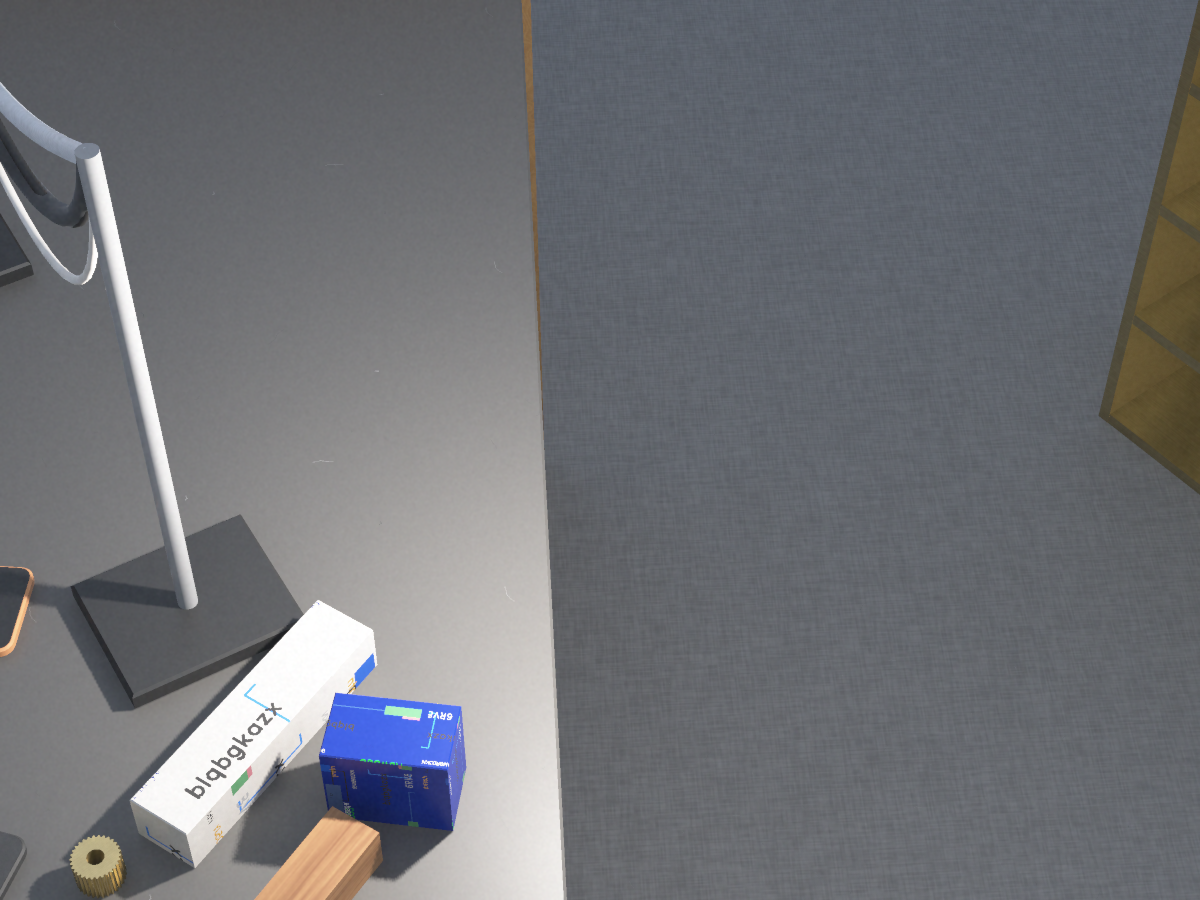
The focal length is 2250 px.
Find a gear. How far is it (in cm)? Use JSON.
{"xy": [98, 866], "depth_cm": 137.3}
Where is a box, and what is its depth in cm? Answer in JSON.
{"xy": [394, 760], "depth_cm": 136.9}
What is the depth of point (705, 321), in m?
2.83
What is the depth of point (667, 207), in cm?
297.3
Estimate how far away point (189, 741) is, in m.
1.41
